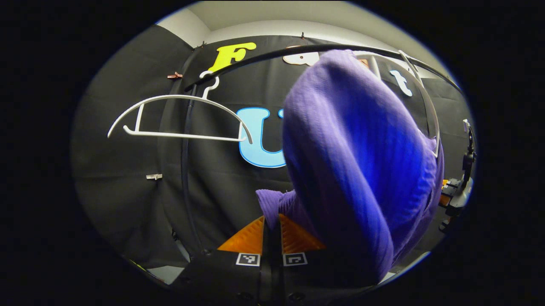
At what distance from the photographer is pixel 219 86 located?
0.630 metres

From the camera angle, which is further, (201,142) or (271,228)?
(201,142)

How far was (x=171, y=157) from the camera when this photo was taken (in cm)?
54.6

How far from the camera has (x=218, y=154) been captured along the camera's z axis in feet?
1.818

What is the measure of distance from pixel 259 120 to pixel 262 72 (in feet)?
1.137

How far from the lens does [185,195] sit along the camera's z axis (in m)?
0.282

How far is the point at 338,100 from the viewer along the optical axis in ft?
0.263

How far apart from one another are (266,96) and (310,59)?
38.6cm

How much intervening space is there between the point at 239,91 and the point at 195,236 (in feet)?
2.413

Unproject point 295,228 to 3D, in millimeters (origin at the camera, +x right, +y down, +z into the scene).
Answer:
(21, 74, 105)

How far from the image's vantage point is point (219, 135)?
56.0cm

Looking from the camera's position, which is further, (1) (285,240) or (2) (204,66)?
(2) (204,66)

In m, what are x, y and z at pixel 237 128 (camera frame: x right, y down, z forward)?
(-0.150, -0.133, 0.564)

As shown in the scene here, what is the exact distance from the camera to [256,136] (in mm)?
555

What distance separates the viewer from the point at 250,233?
0.327ft

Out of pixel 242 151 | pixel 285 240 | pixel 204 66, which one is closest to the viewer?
pixel 285 240

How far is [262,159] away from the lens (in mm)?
546

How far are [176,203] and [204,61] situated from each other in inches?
41.28

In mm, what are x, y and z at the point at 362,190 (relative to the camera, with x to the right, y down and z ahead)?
(52, 23, 63)

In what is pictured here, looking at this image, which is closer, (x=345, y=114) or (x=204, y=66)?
(x=345, y=114)

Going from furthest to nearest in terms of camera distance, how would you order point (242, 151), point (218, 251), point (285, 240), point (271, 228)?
point (242, 151), point (271, 228), point (285, 240), point (218, 251)

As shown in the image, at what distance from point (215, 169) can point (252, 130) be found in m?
0.251

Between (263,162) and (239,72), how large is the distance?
590mm
